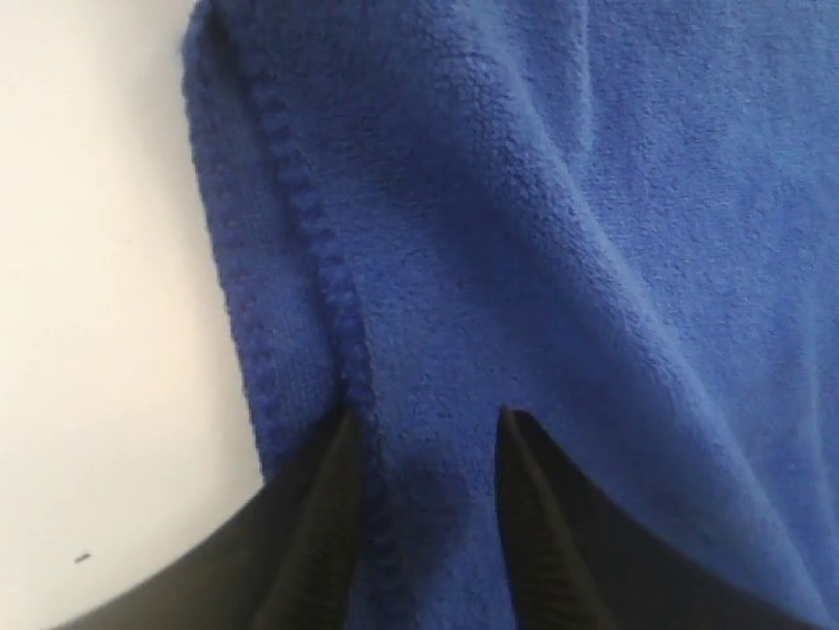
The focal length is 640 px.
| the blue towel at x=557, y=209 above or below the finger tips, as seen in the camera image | above |
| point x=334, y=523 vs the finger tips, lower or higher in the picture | lower |
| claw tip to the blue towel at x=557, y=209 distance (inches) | 2.0 |
